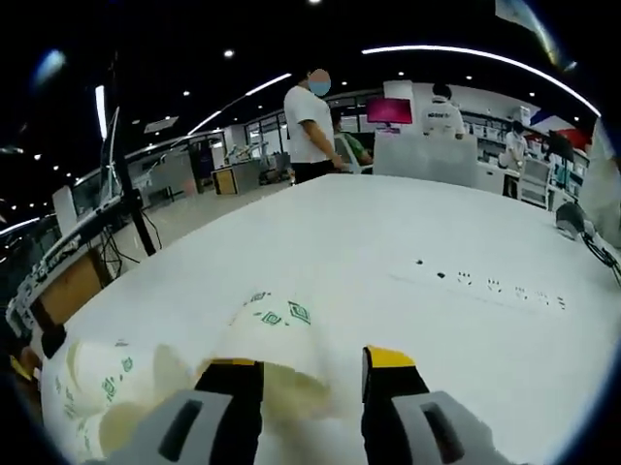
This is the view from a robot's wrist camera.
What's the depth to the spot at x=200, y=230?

Depth: 0.457 m.

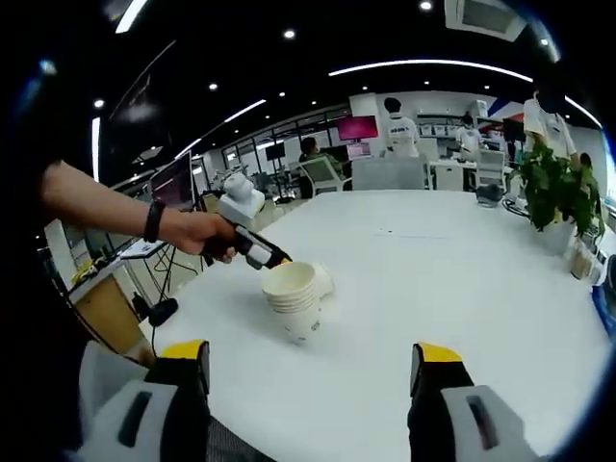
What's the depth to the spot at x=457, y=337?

Depth: 0.220 m.

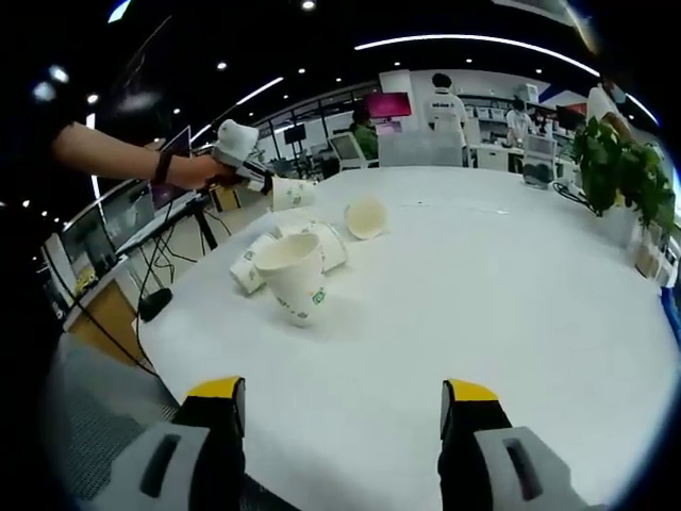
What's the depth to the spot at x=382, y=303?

Depth: 0.268 m.

